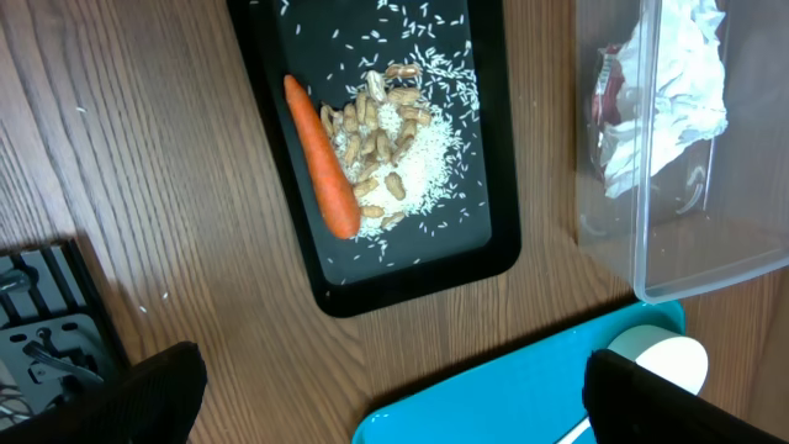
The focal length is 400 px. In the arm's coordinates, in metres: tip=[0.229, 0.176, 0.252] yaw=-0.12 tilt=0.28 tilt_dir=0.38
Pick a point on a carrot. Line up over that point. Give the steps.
Carrot: at (338, 205)
Spot straight below the gripper: (322, 171)
Error right in the picture ≈ 0.011 m
Error up in the picture ≈ -0.027 m
Picture right, in the arm's axes = (cos(yaw), sin(yaw)) = (cos(-0.12), sin(-0.12)) = (0.993, -0.120)
Picture up, in the arm's axes = (-sin(yaw), cos(yaw)) = (0.120, 0.993)
Move = error right × picture right + error up × picture up = 0.011 × (0.993, -0.120) + (-0.027) × (0.120, 0.993) = (0.008, -0.028) m
New position = tip + move = (0.229, 0.176) + (0.008, -0.028) = (0.237, 0.148) m
Length of the move = √(0.008² + (-0.028)²) = 0.029 m
Lined up before the move (within 0.02 m)? 0.029 ≥ 0.02, so no
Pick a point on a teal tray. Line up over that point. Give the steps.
Teal tray: at (511, 401)
Spot straight below the gripper: (322, 171)
Error right in the picture ≈ 0.208 m
Error up in the picture ≈ -0.284 m
Picture right, in the arm's axes = (cos(yaw), sin(yaw)) = (cos(-0.12), sin(-0.12)) = (0.993, -0.120)
Picture up, in the arm's axes = (-sin(yaw), cos(yaw)) = (0.120, 0.993)
Move = error right × picture right + error up × picture up = 0.208 × (0.993, -0.120) + (-0.284) × (0.120, 0.993) = (0.172, -0.307) m
New position = tip + move = (0.229, 0.176) + (0.172, -0.307) = (0.401, -0.131) m
Length of the move = √(0.172² + (-0.307)²) = 0.352 m
Lined up before the move (within 0.02 m)? 0.352 ≥ 0.02, so no
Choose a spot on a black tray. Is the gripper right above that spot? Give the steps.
Black tray: at (470, 252)
Spot straight below the gripper: (322, 171)
Error right in the picture ≈ 0.141 m
Error up in the picture ≈ -0.088 m
Picture right, in the arm's axes = (cos(yaw), sin(yaw)) = (cos(-0.12), sin(-0.12)) = (0.993, -0.120)
Picture up, in the arm's axes = (-sin(yaw), cos(yaw)) = (0.120, 0.993)
Move = error right × picture right + error up × picture up = 0.141 × (0.993, -0.120) + (-0.088) × (0.120, 0.993) = (0.129, -0.104) m
New position = tip + move = (0.229, 0.176) + (0.129, -0.104) = (0.358, 0.072) m
Length of the move = √(0.129² + (-0.104)²) = 0.166 m
Lined up (within 0.02 m)? 0.166 ≥ 0.02, so no
